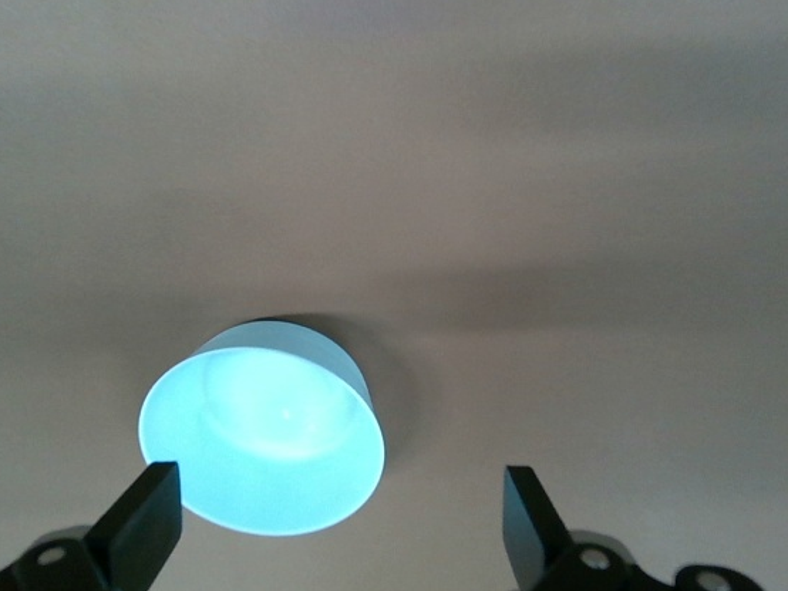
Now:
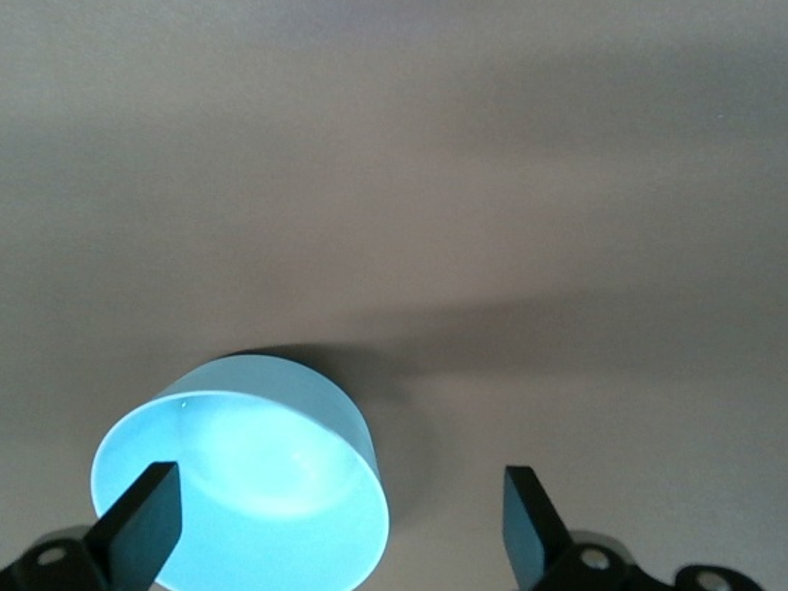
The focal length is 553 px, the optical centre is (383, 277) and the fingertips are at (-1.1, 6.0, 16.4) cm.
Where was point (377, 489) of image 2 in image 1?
[374, 435]
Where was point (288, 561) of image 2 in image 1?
[294, 495]
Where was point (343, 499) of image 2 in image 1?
[343, 444]
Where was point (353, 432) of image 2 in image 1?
[358, 383]
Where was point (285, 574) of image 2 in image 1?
[292, 505]
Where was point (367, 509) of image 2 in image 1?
[363, 453]
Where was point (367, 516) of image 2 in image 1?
[363, 459]
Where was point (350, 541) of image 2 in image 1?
[347, 479]
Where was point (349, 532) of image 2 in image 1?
[347, 471]
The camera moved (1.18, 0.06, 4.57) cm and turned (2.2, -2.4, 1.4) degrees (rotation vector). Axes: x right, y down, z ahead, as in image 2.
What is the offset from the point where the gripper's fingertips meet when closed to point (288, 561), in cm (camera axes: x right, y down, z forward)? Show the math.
Same point in image 1: (294, 495)
Lens distortion: small
Corrected for the turn = (294, 495) rotated by (-2.2, 2.4, -1.4) degrees = (322, 520)
Parallax in y = 520 − 561 = -41 px
Pixels from centre = 520 − 277 = 243 px
Depth = (focal length × move down − pixels from centre × move ahead) / parallax = (553 × 0.06 − 243 × 4.57) / (-41) = (33.18 − 1110.51) / (-41) = -1077.33 / (-41) = 26.3 cm
Right of the camera ≈ -4.6 cm
Down from the camera ≈ 13.7 cm
From the fingertips = (right, down, depth) − fingertips = (-4.6, 13.7, 26.3) − (-1.1, 6.0, 16.4) = (-3.5, 7.7, 9.9) cm
Between the fingers? no
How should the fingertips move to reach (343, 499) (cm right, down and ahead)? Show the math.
Same point in image 1: (343, 444)
Lens distortion: small
Corrected for the turn = (343, 444) rotated by (-2.2, 2.4, -1.4) degrees = (370, 468)
Parallax in y = 468 − 499 = -31 px
Pixels from centre = 468 − 277 = 191 px
Depth = (focal length × move down − pixels from centre × move ahead) / parallax = (553 × 0.06 − 191 × 4.57) / (-31) = (33.18 − 872.87) / (-31) = -839.69 / (-31) = 27.1 cm
Right of the camera = (x − centre x) × depth / focal length = (343 − 383) × 27.1 / 553 = -2.0 cm
Down from the camera = (y − centre y) × depth / focal length = (499 − 277) × 27.1 / 553 = 10.9 cm
From the fingertips = (right, down, depth) − fingertips = (-2.0, 10.9, 27.1) − (-1.1, 6.0, 16.4) = (-0.9, 4.9, 10.7) cm
Between the fingers? no
